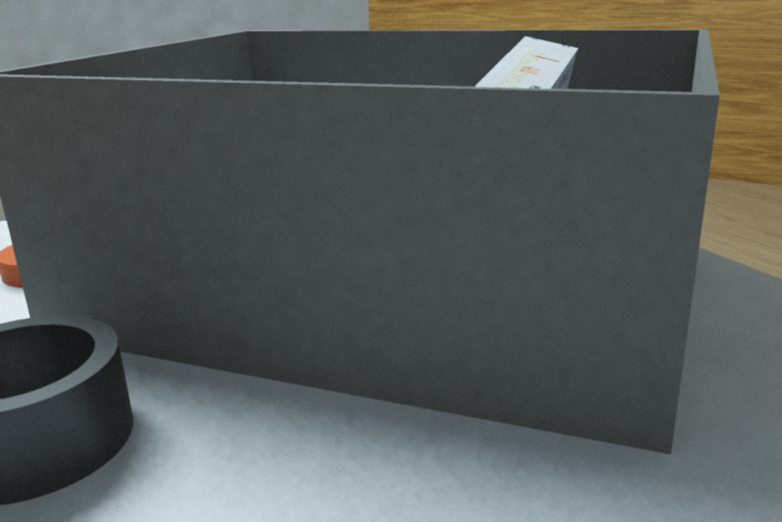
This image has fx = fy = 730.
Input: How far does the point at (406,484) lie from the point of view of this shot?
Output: Approx. 334 mm
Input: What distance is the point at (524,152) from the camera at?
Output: Approx. 321 mm
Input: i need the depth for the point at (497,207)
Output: Approx. 335 mm
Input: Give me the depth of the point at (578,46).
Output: Approx. 575 mm
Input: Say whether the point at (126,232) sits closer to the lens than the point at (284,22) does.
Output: Yes
